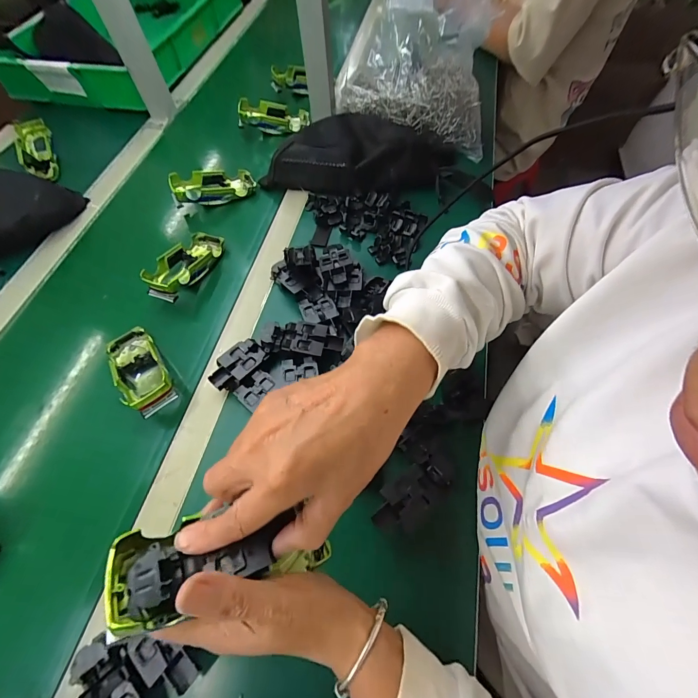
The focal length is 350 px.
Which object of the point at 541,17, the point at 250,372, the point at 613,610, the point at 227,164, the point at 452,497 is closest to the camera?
the point at 613,610

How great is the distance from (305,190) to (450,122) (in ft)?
0.883

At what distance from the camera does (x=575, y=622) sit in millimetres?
196

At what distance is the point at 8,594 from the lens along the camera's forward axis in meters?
0.360

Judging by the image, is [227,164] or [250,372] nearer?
[250,372]

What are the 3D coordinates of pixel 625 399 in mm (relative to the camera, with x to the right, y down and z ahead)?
(162, 30, 205)

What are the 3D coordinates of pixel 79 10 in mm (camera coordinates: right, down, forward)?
(-643, -808, 836)

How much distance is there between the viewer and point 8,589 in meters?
0.361

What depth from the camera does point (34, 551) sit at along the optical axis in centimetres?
37.9

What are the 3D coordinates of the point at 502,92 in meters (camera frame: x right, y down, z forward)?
(0.357, -0.595, 0.812)

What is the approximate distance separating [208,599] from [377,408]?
13.4 centimetres

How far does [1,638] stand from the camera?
343 mm

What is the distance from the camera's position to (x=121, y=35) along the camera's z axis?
24.95 inches

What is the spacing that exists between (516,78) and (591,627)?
3.452 feet

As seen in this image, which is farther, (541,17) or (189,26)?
(189,26)

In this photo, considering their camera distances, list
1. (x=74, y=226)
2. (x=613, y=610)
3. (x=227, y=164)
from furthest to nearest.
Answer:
(x=227, y=164), (x=74, y=226), (x=613, y=610)

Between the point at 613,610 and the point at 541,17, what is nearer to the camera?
the point at 613,610

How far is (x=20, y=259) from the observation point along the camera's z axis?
544mm

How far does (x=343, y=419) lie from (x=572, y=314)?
0.589 ft

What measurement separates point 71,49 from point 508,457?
1.261 m

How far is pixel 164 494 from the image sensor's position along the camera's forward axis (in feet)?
1.198

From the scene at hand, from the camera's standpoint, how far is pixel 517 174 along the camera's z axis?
1.041 meters

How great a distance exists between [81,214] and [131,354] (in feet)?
1.072
